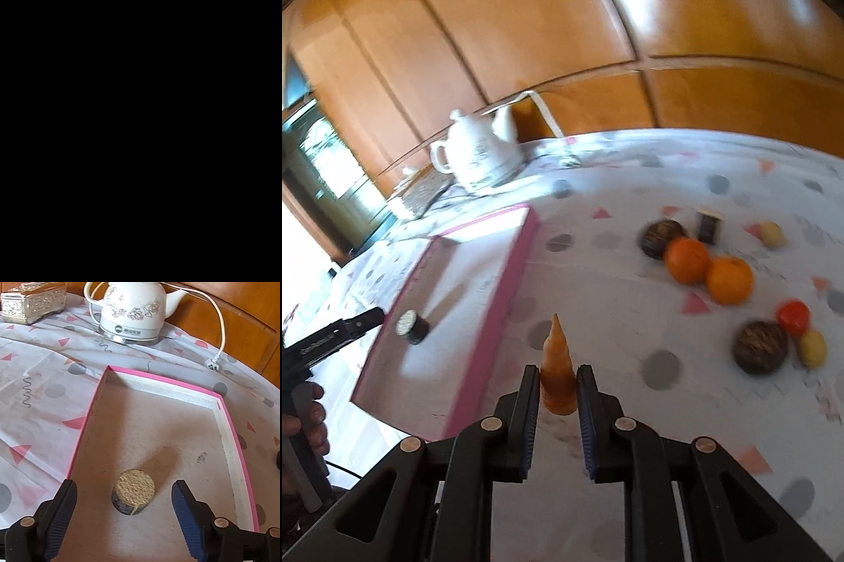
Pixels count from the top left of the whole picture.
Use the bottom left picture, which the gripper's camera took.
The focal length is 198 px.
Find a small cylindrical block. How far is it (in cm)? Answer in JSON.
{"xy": [134, 491], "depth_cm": 15.5}
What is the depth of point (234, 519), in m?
0.175
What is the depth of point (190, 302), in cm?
40.9
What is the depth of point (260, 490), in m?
0.214
